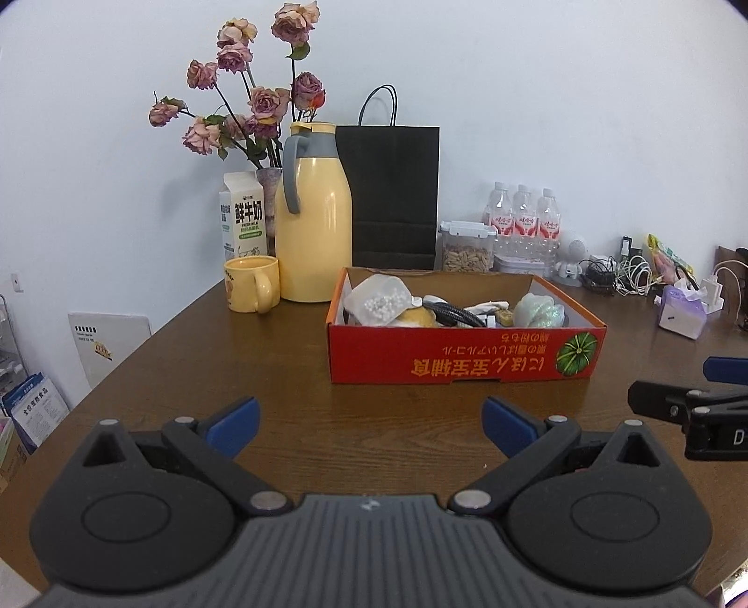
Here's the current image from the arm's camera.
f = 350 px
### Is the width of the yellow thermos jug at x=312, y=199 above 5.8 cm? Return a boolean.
True

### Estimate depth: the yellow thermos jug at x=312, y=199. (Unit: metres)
~0.541 m.

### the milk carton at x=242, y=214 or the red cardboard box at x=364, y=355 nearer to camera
The red cardboard box.

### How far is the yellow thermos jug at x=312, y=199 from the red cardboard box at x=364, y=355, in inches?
~12.0 in.

